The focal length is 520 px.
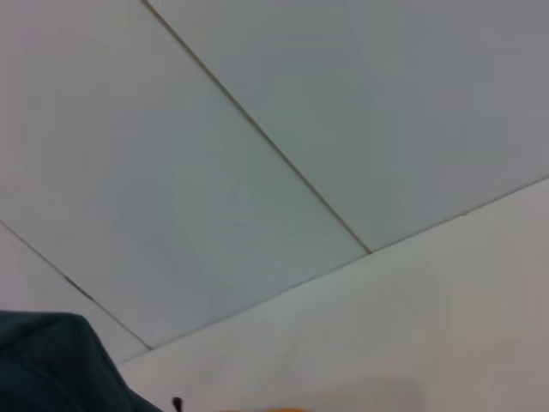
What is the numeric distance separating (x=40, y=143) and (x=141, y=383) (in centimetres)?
32.1

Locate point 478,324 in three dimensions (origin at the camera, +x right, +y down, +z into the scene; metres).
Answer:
(0.134, 0.079, 0.355)

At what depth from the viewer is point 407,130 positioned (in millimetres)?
382

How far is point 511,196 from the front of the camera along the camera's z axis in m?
0.43

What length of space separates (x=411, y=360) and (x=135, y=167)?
0.28m

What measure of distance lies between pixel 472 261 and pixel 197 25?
0.898 feet

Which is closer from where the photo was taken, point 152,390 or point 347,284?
point 347,284

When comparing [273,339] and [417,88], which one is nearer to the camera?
[417,88]

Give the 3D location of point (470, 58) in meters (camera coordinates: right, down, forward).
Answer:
(0.123, -0.096, 0.338)

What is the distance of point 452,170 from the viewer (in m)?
0.40

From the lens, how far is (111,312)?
640 millimetres

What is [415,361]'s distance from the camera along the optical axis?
0.37m

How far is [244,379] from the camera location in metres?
0.50

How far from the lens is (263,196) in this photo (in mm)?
455

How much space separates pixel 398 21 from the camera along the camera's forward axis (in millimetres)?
335

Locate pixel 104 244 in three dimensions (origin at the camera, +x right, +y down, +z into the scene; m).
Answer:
(-0.187, 0.039, 0.557)

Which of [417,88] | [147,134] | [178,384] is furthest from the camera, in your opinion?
[178,384]

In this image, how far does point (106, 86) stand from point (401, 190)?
0.25 meters

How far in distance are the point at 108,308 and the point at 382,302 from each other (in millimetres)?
358

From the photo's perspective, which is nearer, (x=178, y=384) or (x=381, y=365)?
(x=381, y=365)

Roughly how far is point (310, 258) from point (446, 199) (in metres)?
0.14

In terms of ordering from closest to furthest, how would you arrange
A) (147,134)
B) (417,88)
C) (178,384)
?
(417,88), (147,134), (178,384)

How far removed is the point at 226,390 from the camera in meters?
0.51
